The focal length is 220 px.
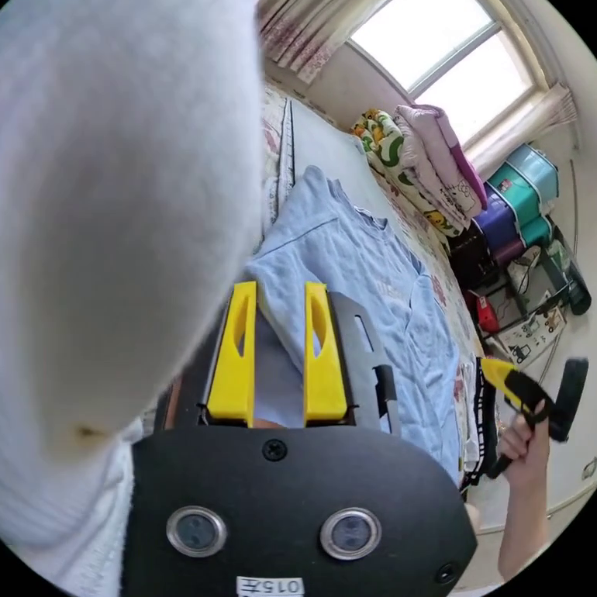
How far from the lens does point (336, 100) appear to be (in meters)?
1.24

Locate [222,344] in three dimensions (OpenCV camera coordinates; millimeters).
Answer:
(-30, 19, 82)

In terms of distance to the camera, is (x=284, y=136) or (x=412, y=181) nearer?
(x=284, y=136)

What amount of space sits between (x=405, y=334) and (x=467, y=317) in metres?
1.07

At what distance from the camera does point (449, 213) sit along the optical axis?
4.007 ft

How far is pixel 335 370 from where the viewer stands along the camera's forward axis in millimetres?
77

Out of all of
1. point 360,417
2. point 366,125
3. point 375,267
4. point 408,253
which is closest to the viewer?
point 360,417

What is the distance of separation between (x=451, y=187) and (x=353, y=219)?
1157mm

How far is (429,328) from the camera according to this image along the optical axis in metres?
0.44

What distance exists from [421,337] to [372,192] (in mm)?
567

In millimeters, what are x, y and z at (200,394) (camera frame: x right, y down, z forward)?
(-32, 33, 65)

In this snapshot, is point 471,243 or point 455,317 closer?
point 455,317

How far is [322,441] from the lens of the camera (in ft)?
0.17

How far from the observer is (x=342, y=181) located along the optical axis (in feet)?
1.83

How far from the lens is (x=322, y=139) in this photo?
695 mm

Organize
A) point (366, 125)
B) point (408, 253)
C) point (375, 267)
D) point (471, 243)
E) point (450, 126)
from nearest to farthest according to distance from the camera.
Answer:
point (375, 267)
point (408, 253)
point (450, 126)
point (366, 125)
point (471, 243)

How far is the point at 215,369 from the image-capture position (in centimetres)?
7.4

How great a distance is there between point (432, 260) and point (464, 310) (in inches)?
17.20

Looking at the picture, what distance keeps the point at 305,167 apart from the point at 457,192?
1.25 metres

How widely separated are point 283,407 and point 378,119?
162.3 cm

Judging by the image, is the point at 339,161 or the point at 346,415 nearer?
the point at 346,415

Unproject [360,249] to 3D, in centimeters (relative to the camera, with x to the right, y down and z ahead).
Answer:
(12.6, -9.7, 42.5)

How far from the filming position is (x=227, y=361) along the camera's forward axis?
7.7 centimetres
